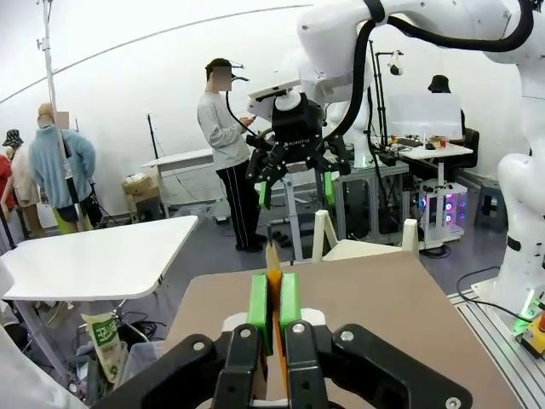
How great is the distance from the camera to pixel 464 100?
10.367 ft

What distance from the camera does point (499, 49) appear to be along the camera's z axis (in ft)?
1.159

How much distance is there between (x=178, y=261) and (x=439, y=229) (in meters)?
2.380

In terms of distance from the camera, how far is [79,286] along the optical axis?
2.737ft

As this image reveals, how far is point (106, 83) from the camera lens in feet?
11.109

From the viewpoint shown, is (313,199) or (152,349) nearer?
(152,349)

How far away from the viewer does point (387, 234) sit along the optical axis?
2.374 meters

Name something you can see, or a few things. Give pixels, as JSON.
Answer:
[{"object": "yellow pencil", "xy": [271, 257]}]

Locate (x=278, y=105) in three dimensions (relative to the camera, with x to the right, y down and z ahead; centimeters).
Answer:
(0.5, -15.7, 44.1)

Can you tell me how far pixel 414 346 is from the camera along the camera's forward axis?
0.476 meters

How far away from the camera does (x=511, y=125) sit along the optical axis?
2592mm

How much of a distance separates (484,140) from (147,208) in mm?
4113

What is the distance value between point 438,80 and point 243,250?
2561 millimetres

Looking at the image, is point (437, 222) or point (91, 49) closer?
point (437, 222)

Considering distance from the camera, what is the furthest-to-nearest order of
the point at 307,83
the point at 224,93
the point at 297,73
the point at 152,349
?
1. the point at 224,93
2. the point at 152,349
3. the point at 307,83
4. the point at 297,73

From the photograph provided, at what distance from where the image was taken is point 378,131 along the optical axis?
2528 millimetres

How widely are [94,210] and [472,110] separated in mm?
4295

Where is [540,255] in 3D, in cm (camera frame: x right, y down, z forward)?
(62.3, 10.3, 52.7)
